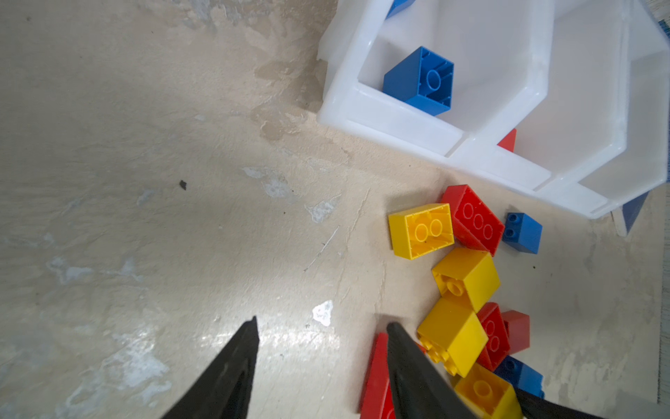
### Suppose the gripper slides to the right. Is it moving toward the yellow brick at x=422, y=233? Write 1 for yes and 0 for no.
1

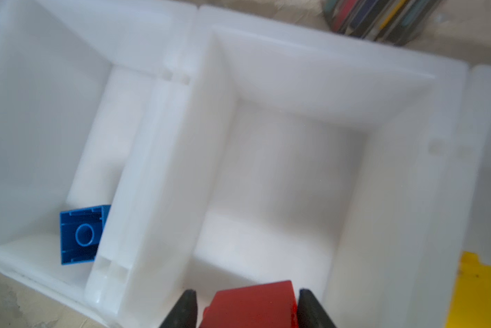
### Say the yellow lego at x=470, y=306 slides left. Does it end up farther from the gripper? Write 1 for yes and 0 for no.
0

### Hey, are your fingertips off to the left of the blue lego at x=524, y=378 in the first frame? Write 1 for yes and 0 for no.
1

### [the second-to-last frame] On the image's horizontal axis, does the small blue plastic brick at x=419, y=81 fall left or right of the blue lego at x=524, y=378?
Left.

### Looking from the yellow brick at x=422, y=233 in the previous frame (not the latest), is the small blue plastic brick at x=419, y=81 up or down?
Up.

